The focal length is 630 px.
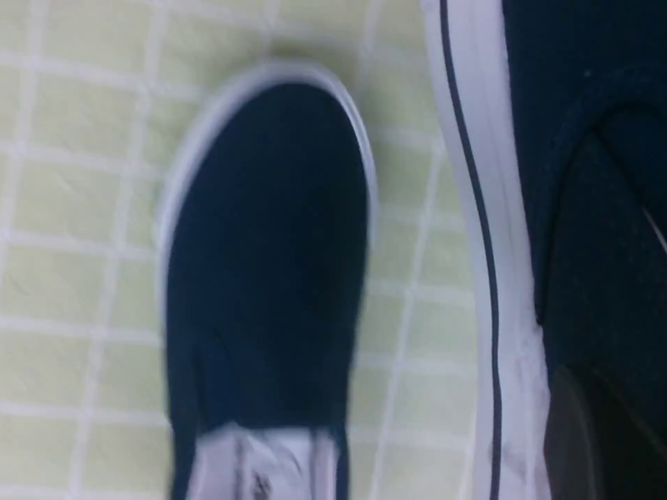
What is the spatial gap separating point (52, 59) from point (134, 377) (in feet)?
0.473

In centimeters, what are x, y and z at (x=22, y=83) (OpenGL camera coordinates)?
(-13.3, 7.1, -27.6)

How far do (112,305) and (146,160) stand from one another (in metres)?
0.068

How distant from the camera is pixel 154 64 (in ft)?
0.937

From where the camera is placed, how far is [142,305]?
291mm

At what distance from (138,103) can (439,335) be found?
181mm

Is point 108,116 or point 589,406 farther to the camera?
point 108,116

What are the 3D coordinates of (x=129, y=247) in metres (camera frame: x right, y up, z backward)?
(-0.092, 0.001, -0.289)

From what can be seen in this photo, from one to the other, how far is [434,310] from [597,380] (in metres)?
0.213

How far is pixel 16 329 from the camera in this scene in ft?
0.926

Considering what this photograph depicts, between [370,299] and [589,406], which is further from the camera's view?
[370,299]

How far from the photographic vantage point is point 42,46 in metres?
0.276

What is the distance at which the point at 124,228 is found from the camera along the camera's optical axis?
0.288m

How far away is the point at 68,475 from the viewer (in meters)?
0.290

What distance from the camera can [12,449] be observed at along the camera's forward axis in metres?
0.285

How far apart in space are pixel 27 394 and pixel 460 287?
207 millimetres

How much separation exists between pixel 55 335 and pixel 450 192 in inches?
7.72

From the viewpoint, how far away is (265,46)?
294mm

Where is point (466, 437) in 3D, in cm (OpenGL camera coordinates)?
(6.9, -9.7, -32.3)

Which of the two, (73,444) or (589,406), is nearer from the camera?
(589,406)

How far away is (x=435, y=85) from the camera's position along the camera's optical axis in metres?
0.308
